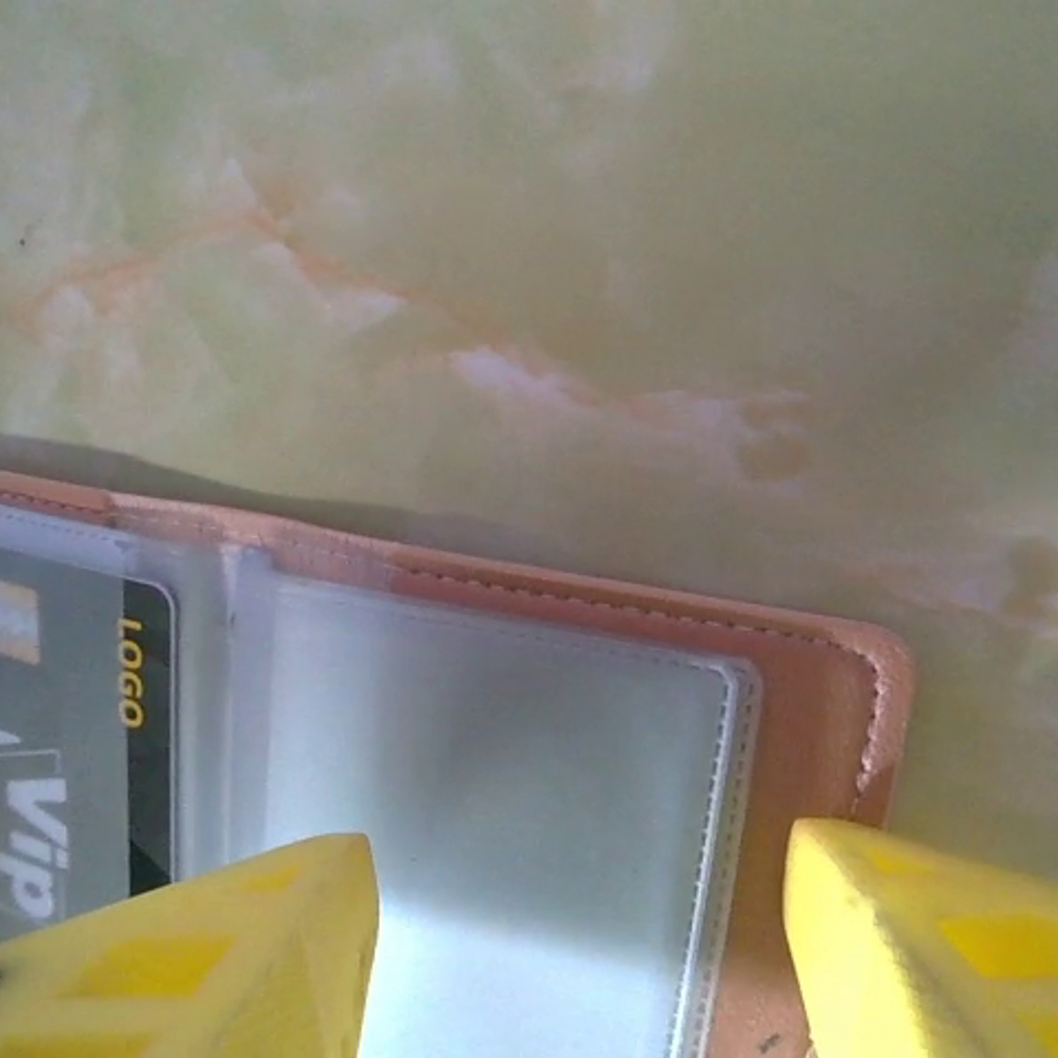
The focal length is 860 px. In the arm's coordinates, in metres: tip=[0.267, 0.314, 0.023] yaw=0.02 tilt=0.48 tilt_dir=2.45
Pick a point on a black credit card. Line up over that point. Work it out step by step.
Black credit card: pixel (42, 752)
Spot straight below the gripper: (608, 830)
Gap right in the picture ≈ -0.086 m
Gap up in the picture ≈ 0.001 m
Picture right, in the arm's axes = (cos(yaw), sin(yaw)) = (cos(0.02), sin(0.02)) = (1.000, 0.020)
Picture up, in the arm's axes = (-sin(yaw), cos(yaw)) = (-0.020, 1.000)
Move = gap right × picture right + gap up × picture up = -0.086 × (1.000, 0.020) + 0.001 × (-0.020, 1.000) = (-0.086, -0.001) m
Target = tip + move = (0.267, 0.314) + (-0.086, -0.001) = (0.181, 0.313) m
Distance to move = √((-0.086)² + (-0.001)²) = 0.086 m
Lined up before moving (within 0.02 m)? 0.086 ≥ 0.02, so no
